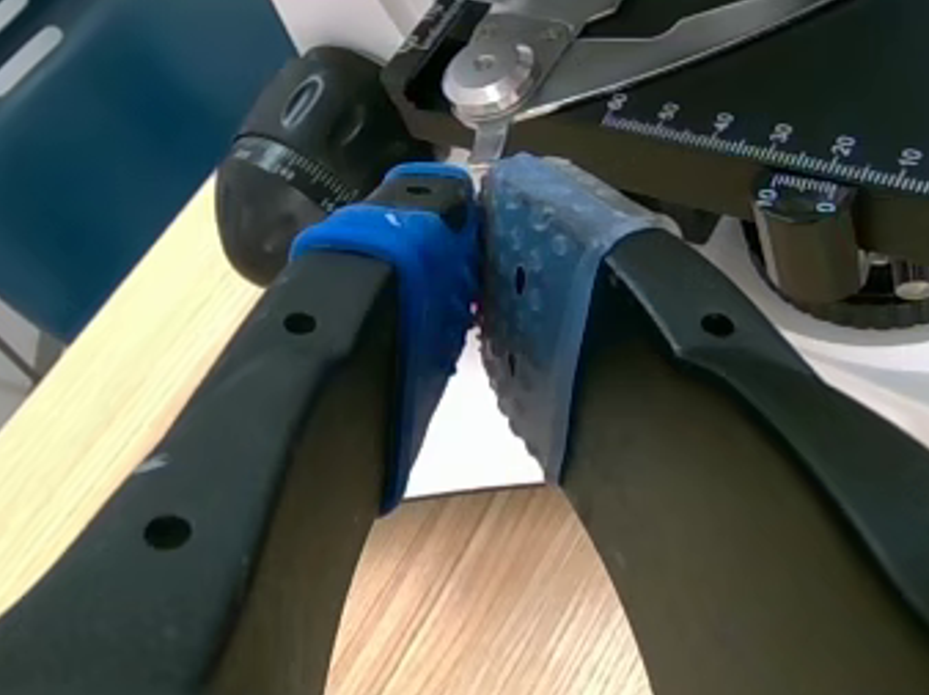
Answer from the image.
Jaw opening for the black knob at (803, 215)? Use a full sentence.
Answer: The black knob at (803, 215) is approximately 0.5 inches in width.
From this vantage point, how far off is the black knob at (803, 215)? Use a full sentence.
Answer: The distance from the camera to the black knob at (803, 215) comes out to 6.4 inches.
